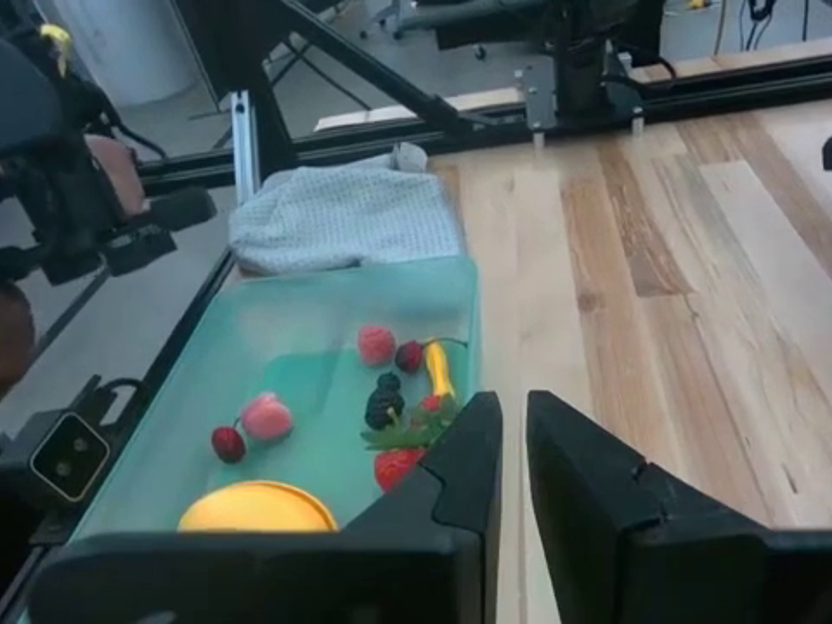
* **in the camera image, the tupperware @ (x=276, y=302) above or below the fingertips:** Above
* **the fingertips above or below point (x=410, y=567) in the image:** Above
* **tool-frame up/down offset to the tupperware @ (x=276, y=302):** Down 8.1 cm
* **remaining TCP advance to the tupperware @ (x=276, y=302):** 29.2 cm
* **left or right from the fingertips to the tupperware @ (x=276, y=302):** Left
